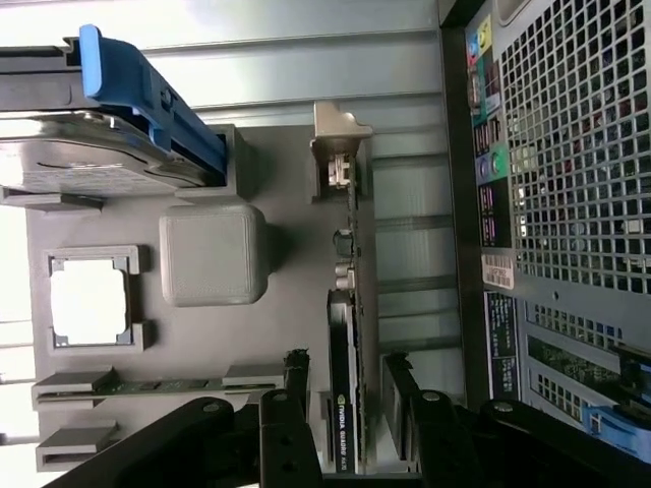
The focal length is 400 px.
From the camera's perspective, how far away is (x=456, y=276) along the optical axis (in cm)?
25.9

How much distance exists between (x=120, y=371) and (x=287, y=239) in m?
0.134

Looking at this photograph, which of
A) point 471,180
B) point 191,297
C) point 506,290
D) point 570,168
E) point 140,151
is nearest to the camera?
point 191,297

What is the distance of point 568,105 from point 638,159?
0.041m

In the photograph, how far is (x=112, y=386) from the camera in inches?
9.33

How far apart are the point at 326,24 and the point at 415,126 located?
8.7 cm

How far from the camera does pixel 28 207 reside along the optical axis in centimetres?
22.8

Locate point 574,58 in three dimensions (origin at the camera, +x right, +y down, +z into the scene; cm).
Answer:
(9.5, -7.3, 15.1)

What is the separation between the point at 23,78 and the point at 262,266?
0.254ft

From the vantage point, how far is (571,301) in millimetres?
162

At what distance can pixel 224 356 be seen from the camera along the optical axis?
0.252m

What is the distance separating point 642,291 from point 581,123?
2.51 inches

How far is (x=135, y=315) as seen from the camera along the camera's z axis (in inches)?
9.66

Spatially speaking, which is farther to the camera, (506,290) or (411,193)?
(411,193)

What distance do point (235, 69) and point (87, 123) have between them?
169mm

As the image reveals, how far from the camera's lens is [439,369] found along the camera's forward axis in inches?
10.27

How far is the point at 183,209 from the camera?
0.367ft

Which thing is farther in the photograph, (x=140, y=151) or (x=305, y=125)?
(x=305, y=125)

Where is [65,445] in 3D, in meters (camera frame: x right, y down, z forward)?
(-0.148, 0.113, 0.227)

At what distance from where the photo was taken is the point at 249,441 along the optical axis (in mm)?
96

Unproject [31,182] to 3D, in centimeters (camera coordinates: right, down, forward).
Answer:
(-13.0, -3.0, 17.6)

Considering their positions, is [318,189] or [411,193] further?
[411,193]

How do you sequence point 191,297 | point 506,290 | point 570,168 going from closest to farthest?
point 191,297 → point 570,168 → point 506,290
